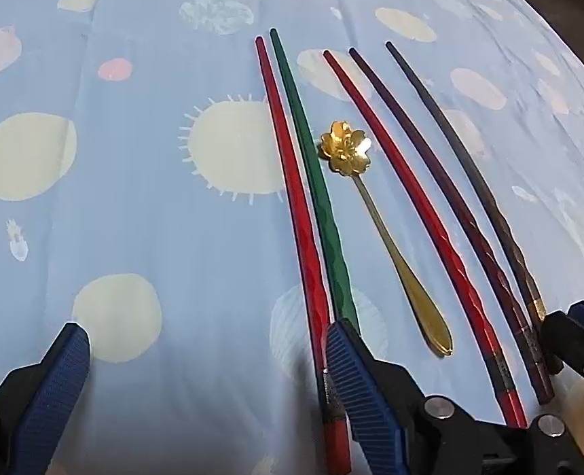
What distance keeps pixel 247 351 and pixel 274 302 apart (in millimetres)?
22

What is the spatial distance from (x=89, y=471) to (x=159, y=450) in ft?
0.082

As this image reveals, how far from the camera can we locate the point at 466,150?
234 mm

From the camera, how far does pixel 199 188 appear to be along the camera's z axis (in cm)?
17.5

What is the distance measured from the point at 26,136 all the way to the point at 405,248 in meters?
0.186

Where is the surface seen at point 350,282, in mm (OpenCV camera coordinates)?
(24, 18, 170)

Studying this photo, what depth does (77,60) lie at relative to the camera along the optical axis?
19.8 cm

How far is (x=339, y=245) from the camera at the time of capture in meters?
0.176

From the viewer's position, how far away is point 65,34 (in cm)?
20.7

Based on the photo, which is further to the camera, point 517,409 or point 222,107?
point 222,107

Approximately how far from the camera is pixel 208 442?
0.410ft

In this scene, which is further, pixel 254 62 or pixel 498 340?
pixel 254 62

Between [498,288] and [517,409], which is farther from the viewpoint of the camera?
[498,288]

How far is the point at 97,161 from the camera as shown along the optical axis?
169 mm

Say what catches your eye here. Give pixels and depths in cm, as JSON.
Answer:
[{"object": "gold flower spoon", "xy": [347, 147], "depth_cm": 19.6}, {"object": "blue spotted cloth", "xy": [41, 249], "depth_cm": 14.2}, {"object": "red chopstick", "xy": [291, 195], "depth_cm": 18.3}]

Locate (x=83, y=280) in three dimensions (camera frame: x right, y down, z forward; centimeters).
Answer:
(-7.7, 1.7, 14.1)

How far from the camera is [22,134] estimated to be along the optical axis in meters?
0.165

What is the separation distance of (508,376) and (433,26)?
28.6 centimetres
